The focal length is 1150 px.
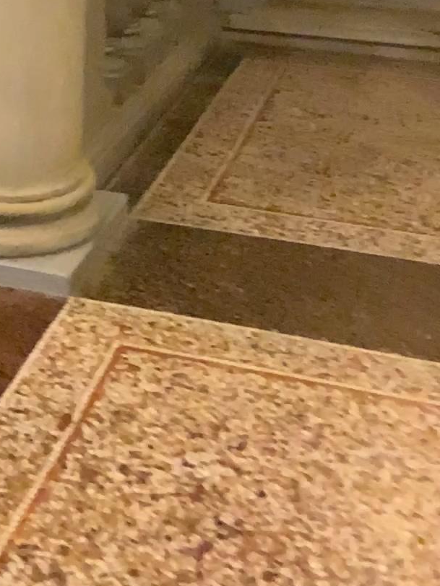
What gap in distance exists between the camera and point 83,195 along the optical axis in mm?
2943

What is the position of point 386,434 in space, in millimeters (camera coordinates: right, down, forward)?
(337, 282, 2458)

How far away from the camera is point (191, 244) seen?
3177 millimetres

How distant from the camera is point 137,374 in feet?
8.48

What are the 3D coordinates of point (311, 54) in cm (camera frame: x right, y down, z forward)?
(39, -102, 489)

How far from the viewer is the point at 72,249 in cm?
292

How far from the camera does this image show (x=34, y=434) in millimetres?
2367

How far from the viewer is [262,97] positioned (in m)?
4.35

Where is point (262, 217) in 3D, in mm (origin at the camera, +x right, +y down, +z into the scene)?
(123, -220, 3368)

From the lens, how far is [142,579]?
202cm

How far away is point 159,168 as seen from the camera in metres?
3.64

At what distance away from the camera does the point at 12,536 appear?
2.09m
